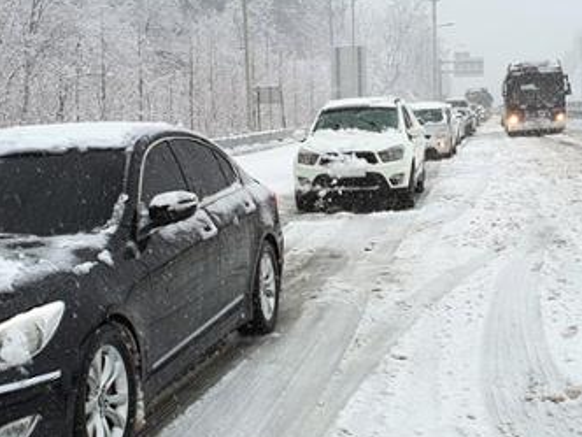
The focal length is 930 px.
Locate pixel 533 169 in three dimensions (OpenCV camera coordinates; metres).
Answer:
(5.39, -1.09, 20.35)

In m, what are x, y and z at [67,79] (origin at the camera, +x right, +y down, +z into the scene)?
(-9.75, -6.05, 41.72)

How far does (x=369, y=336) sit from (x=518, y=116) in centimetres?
3559

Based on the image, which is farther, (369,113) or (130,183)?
(369,113)

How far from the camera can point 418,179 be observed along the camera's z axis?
16.3 metres

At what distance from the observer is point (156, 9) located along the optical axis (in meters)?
78.3

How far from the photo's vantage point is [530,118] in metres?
40.5

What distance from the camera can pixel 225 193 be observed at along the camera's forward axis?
6.54 meters

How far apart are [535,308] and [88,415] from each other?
411cm

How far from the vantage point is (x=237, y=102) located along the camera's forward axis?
67.1m

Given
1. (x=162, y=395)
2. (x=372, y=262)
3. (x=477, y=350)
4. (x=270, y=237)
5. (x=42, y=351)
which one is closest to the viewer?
(x=42, y=351)

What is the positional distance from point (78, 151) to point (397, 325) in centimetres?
273

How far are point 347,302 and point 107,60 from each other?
1913 inches

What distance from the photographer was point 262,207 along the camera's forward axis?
710cm

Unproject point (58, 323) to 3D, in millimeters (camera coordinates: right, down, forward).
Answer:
(-991, 451, 4047)

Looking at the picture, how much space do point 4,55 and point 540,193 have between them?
28118 millimetres

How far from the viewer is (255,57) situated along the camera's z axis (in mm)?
76067

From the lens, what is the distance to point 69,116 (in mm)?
47202

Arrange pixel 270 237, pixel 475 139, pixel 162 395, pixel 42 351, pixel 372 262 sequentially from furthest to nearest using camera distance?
1. pixel 475 139
2. pixel 372 262
3. pixel 270 237
4. pixel 162 395
5. pixel 42 351

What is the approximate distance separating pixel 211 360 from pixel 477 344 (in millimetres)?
1808

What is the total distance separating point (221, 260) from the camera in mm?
5952

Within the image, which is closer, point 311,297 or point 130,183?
point 130,183

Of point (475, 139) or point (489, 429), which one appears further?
point (475, 139)
